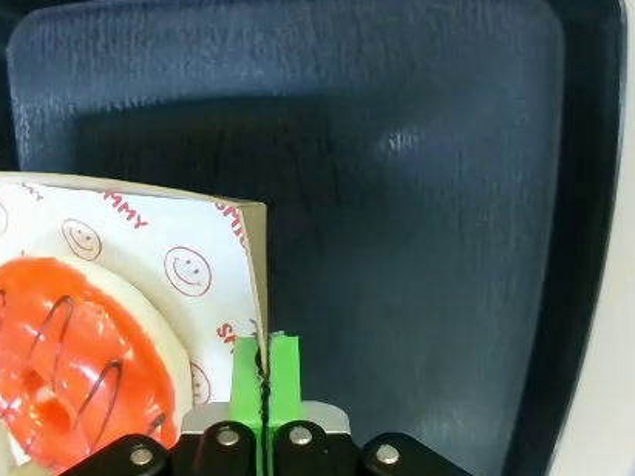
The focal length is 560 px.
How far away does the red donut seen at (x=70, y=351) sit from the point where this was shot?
0.154 metres
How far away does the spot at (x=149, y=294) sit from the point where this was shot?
0.161 metres
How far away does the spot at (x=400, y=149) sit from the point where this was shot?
0.235 metres
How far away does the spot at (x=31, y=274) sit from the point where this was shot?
0.157 metres
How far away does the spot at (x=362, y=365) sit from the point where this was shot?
0.273 metres
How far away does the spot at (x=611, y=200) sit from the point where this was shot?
0.215 metres
